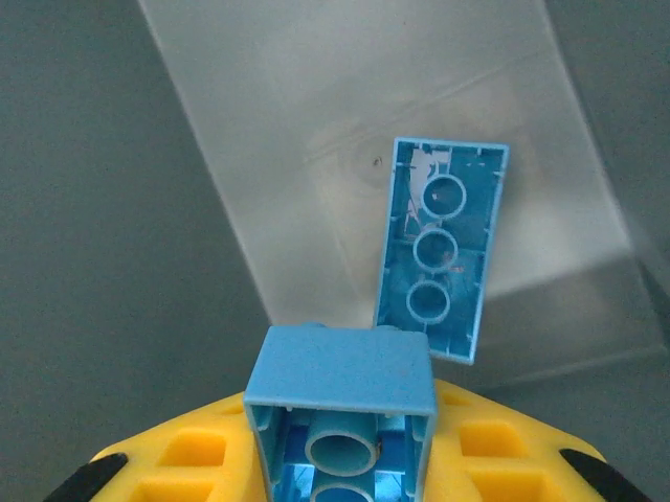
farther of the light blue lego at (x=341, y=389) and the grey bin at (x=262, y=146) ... The grey bin
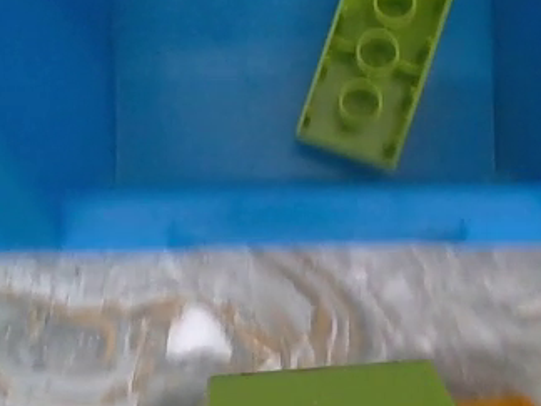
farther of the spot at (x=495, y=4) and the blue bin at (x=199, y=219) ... The spot at (x=495, y=4)
